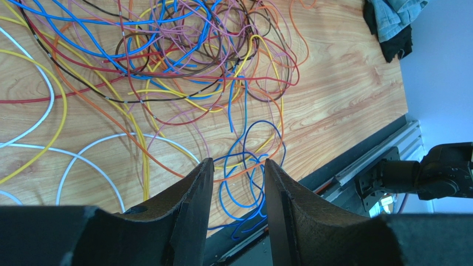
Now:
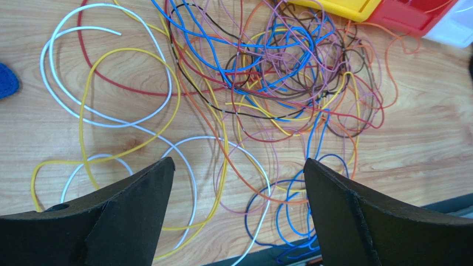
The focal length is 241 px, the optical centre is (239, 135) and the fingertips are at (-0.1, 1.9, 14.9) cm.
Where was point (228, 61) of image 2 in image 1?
[117, 46]
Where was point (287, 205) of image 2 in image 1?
[226, 182]
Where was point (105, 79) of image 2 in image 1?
out of view
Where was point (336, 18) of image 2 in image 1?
out of view
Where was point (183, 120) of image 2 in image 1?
[81, 124]
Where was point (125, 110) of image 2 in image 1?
out of view
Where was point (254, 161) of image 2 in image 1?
[180, 147]
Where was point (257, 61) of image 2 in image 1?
[153, 40]
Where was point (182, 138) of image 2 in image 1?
[86, 144]
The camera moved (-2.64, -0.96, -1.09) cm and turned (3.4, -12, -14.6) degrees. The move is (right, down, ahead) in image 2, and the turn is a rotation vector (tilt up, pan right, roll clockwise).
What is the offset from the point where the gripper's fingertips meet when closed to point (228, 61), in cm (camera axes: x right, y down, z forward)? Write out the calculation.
In image 1: (117, 46)
Lens distortion: small
Corrected for the turn = (117, 46) rotated by (-3.4, 12, 14.6) degrees = (198, 48)
Shift in x = 198 - 228 = -30 px
Pixels from centre = 198 - 239 = -41 px
Depth = (focal length * move right - pixels from centre * move ahead) / shift = (241 * (-2.64) - (-41) * (-1.09)) / (-30) = (-636.24 - 44.69) / (-30) = -680.93 / (-30) = 22.7 cm
Right of the camera = (x - centre x) * depth / focal length = (228 - 239) * 22.7 / 241 = -1.0 cm
Down from the camera = (y - centre y) * depth / focal length = (61 - 135) * 22.7 / 241 = -7.0 cm
Offset = (right, down, depth) - fingertips = (-1.0, -7.0, 22.7) - (-0.1, 1.9, 14.9) = (-0.9, -8.9, 7.8) cm
Between the fingers? no
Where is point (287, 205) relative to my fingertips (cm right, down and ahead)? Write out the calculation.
In image 1: (226, 182)
Lens distortion: small
Corrected for the turn = (226, 182) rotated by (-3.4, 12, 14.6) degrees = (263, 199)
Shift in x = 263 - 287 = -24 px
Pixels from centre = 263 - 239 = 24 px
Depth = (focal length * move right - pixels from centre * move ahead) / shift = (241 * (-2.64) - 24 * (-1.09)) / (-24) = (-636.24 - (-26.16)) / (-24) = -610.08 / (-24) = 25.4 cm
Right of the camera = (x - centre x) * depth / focal length = (287 - 239) * 25.4 / 241 = 5.1 cm
Down from the camera = (y - centre y) * depth / focal length = (205 - 135) * 25.4 / 241 = 7.4 cm
Offset = (right, down, depth) - fingertips = (5.1, 7.4, 25.4) - (-0.1, 1.9, 14.9) = (5.2, 5.5, 10.5) cm
Between the fingers? no
